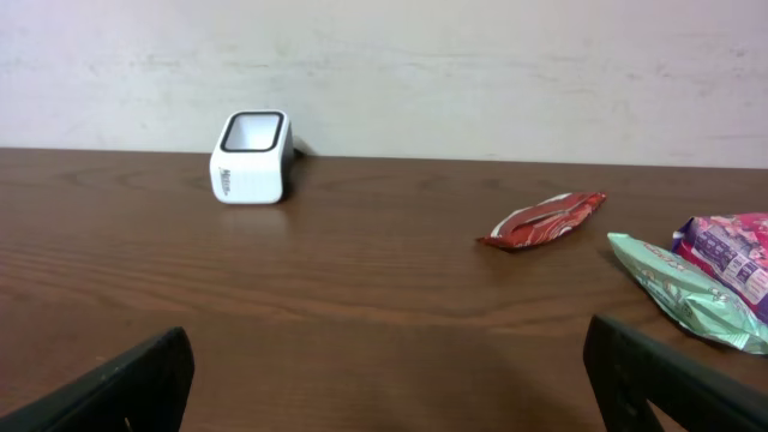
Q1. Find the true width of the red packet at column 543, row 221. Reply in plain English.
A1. Measured across, the red packet at column 543, row 221 comes to 4.1 centimetres.

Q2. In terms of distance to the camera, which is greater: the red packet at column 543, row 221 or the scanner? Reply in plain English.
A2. Of the red packet at column 543, row 221 and the scanner, the more remote from the camera is the scanner.

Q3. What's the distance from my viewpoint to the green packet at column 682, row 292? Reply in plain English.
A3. The distance between the lens and the green packet at column 682, row 292 is 29.0 centimetres.

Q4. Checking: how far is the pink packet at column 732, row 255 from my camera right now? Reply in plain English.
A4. As far as I can tell, the pink packet at column 732, row 255 is 33.0 centimetres from the camera.

